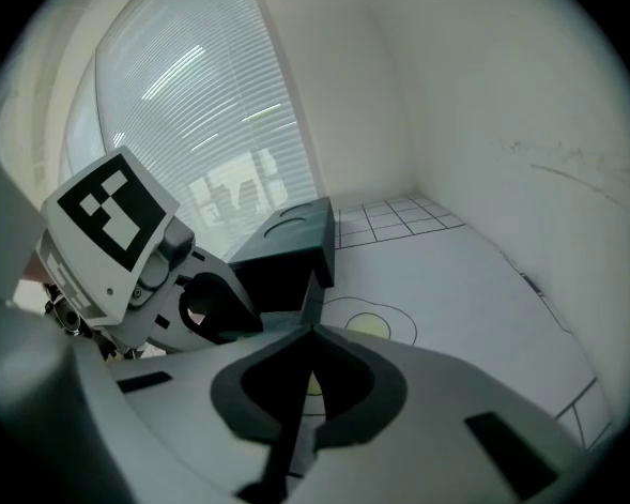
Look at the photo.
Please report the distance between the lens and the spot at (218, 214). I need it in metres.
Roughly 0.557 metres
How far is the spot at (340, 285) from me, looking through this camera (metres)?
Roughly 0.216 metres
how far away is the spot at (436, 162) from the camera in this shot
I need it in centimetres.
Roughly 27.5 centimetres
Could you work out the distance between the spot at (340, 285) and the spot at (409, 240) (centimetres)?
Roughly 14.4 centimetres
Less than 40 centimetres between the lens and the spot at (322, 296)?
Yes
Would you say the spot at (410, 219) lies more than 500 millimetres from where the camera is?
No
